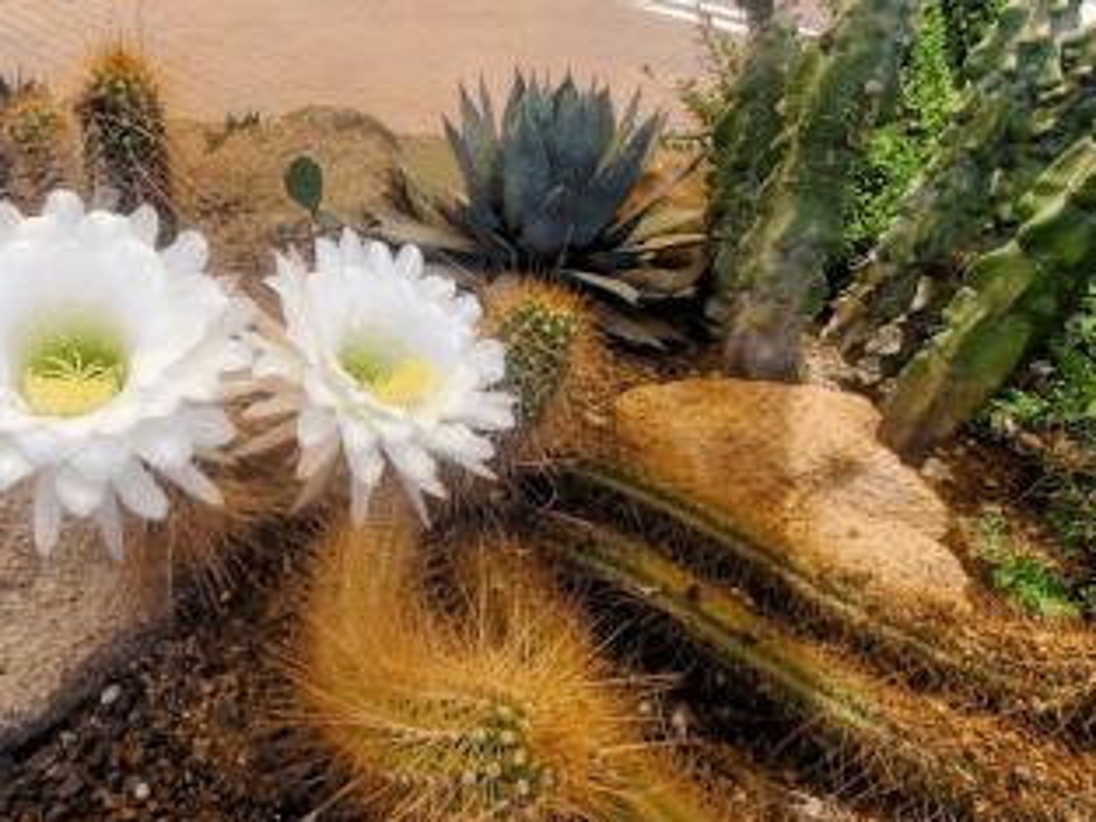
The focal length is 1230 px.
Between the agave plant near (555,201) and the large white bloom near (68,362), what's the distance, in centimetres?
Just about 73.5 cm.
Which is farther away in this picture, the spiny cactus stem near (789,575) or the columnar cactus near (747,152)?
The columnar cactus.
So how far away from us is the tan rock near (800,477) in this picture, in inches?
44.2 in, roughly.
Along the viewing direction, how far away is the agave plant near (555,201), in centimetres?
It's 128.8 cm away.
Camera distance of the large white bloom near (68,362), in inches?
26.7 in from the camera.
